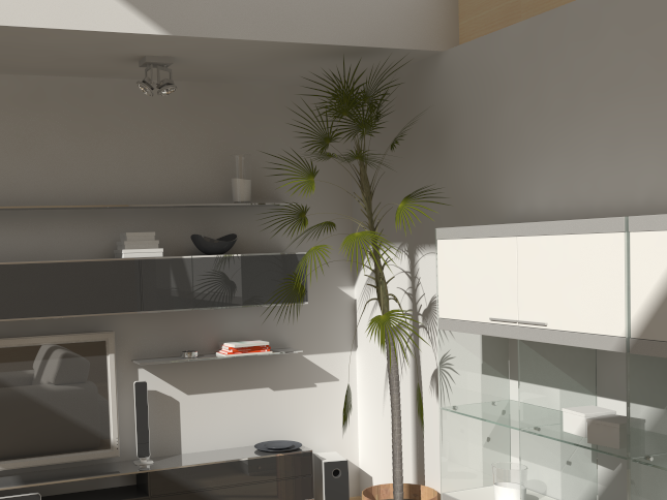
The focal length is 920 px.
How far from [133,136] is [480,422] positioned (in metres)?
2.56

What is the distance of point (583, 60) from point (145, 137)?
100 inches

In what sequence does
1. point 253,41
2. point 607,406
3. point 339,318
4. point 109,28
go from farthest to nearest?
point 339,318
point 253,41
point 109,28
point 607,406

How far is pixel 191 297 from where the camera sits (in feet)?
17.0

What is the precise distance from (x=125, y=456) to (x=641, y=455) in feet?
10.2

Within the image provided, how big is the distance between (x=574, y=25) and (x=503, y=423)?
5.67 ft

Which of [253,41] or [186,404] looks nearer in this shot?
[253,41]

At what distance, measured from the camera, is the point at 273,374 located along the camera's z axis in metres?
5.72

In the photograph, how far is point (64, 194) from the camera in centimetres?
516

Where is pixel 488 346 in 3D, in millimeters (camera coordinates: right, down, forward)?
(745, 468, 4465)

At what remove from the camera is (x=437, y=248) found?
14.2 feet

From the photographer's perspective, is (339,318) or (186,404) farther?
(339,318)

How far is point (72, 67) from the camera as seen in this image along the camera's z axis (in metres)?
4.94

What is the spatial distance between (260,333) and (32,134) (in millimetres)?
1796

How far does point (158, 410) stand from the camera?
17.7 ft

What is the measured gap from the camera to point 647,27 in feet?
12.1

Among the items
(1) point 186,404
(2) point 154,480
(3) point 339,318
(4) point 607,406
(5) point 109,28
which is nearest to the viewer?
(4) point 607,406

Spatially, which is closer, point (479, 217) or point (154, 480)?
point (479, 217)

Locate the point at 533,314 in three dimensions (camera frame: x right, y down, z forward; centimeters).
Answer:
(79, 26, 372)

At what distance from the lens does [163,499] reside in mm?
5086

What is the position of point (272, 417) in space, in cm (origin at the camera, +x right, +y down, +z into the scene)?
(-38, 106, 571)

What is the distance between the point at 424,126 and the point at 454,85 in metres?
0.35

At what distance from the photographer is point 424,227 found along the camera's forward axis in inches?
204
